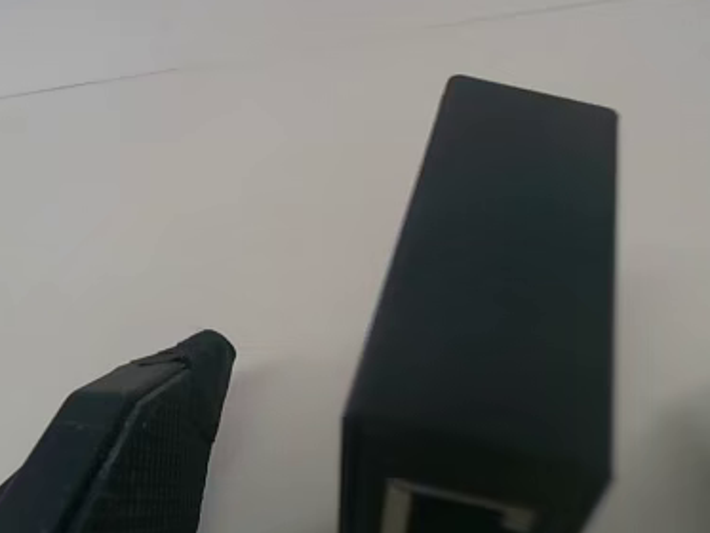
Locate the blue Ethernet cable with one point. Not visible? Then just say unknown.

unknown

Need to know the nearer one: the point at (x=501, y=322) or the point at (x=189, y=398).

the point at (x=501, y=322)

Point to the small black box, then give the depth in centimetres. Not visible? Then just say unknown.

(x=488, y=393), 6.0 cm

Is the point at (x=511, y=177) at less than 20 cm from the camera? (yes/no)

yes

